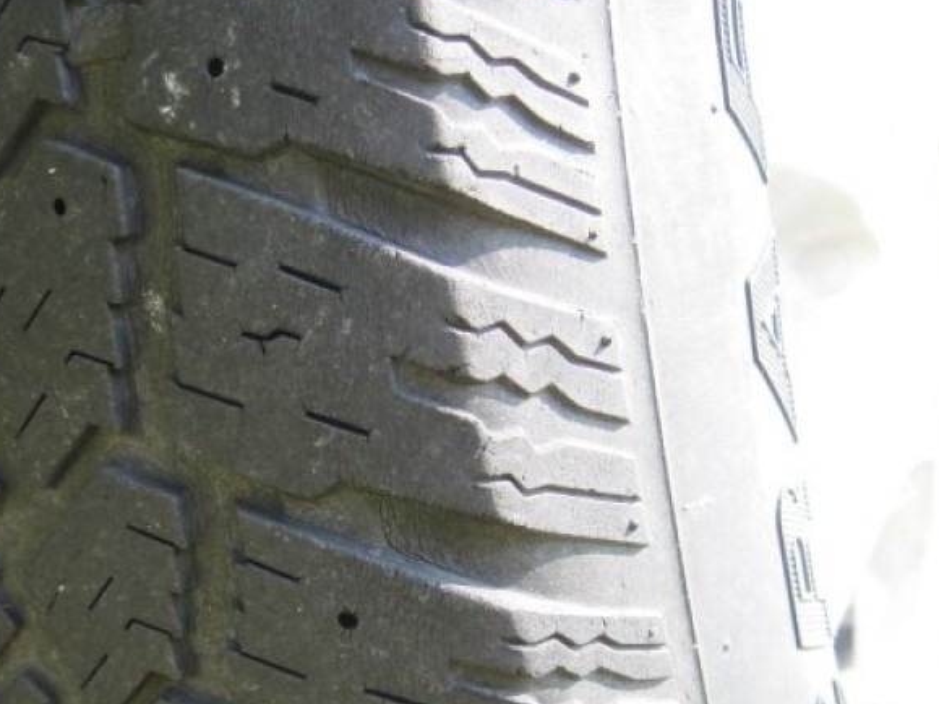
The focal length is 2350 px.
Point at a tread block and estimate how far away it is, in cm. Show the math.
Position in the image: (399, 378)
Edges: (180, 286), (639, 474)
Size in pixels = sqrt((639 - 180)^2 + (474 - 286)^2) = 496 px
Actual size: about 6.5 cm
Depth = focal length * actual size / size in pixels = 2350 * 6.5 / 496 = 30.8 cm
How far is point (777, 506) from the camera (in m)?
0.34
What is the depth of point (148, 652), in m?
0.32
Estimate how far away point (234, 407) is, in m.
0.31
